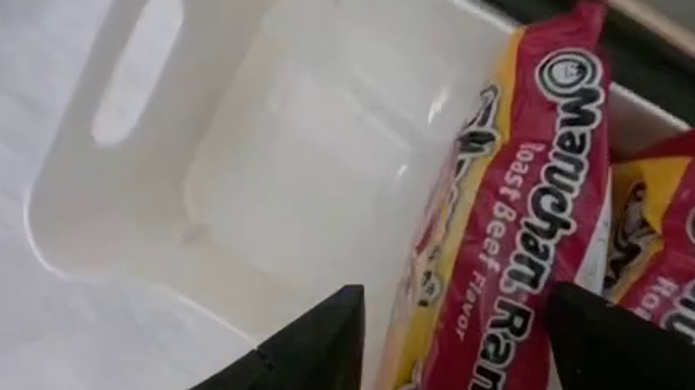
From the wrist camera, does the red packet seen at (508, 308) show up left or right of the gripper?
For the red packet seen at (508, 308), it's right.

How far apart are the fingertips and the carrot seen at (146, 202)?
I'd need a view that shows the carrot, and this one doesn't.

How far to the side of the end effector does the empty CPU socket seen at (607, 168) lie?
This photo doesn't show any empty CPU socket.

